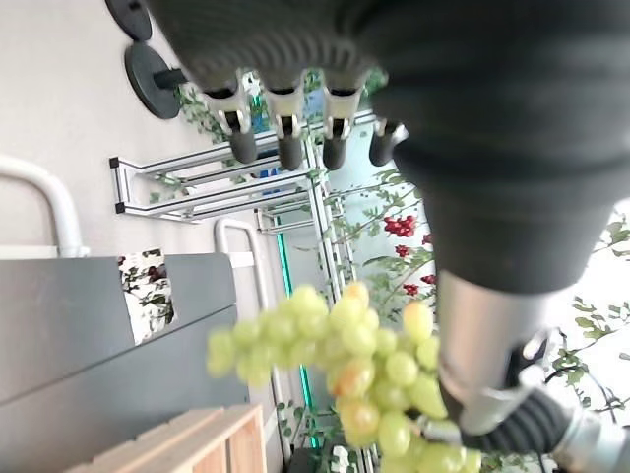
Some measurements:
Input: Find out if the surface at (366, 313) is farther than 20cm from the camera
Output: yep
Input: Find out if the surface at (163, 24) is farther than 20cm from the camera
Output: nope
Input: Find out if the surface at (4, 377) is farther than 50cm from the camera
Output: nope
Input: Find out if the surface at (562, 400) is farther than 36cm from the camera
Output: nope
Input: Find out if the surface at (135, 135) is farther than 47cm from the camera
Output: yep
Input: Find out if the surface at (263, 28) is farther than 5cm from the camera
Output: yep
